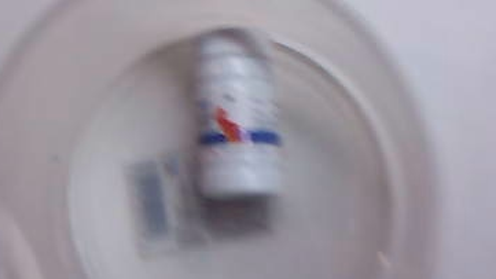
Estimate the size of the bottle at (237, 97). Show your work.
Real span ≈ 6.4 cm
Edges: (236, 29), (240, 196)
Span in pixels = sqrt((240 - 236)^2 + (196 - 29)^2) = 167 px
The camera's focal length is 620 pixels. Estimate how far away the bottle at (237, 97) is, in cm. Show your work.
Distance from the camera = focal length * real span / span in pixels = 620 * 6.4 / 167 = 23.8 cm
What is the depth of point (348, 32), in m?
0.269
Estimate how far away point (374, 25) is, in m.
0.267
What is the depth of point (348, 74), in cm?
26.4
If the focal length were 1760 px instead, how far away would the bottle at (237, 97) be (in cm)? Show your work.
Distance from the camera = focal length * real span / span in pixels = 1760 * 6.4 / 167 = 67.4 cm
